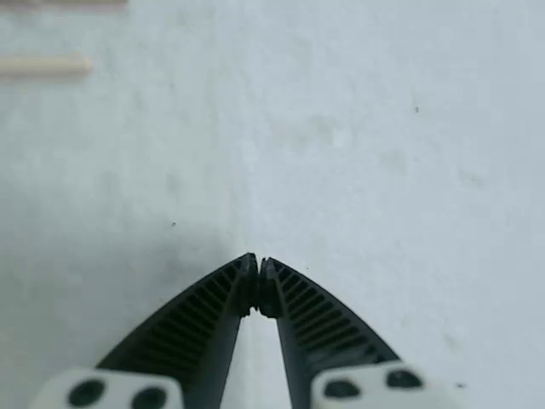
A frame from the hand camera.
<question>Relative to the camera, is the spot at pixel (111, 238) nearer than the spot at pixel (419, 110)? (yes/no)</question>
<answer>Yes</answer>
<question>What distance is there between the spot at pixel (111, 238) and the spot at pixel (419, 110)? Reply in plain English.</question>
<answer>The distance is about 0.159 meters.</answer>
<question>Roughly how far is the spot at pixel (456, 182) from the spot at pixel (468, 376) in the actual scene? Reply in plain English.</question>
<answer>Best guess: 0.101 meters.</answer>
<question>From the camera's point of view, is the spot at pixel (219, 77) or the spot at pixel (456, 182) farther away? Reply in plain English.</question>
<answer>The spot at pixel (456, 182), by depth.</answer>
<question>What's the as-the-crow-flies distance from the spot at pixel (304, 158) to the spot at pixel (219, 77)? Reply in plain English.</question>
<answer>Approximately 0.052 meters.</answer>
<question>the depth at the spot at pixel (304, 158)? Reply in plain English.</question>
<answer>Roughly 0.179 meters.</answer>
<question>Would you say the spot at pixel (178, 117) or the spot at pixel (468, 376) is farther from the camera? Reply in plain English.</question>
<answer>The spot at pixel (468, 376) sits farther back.</answer>
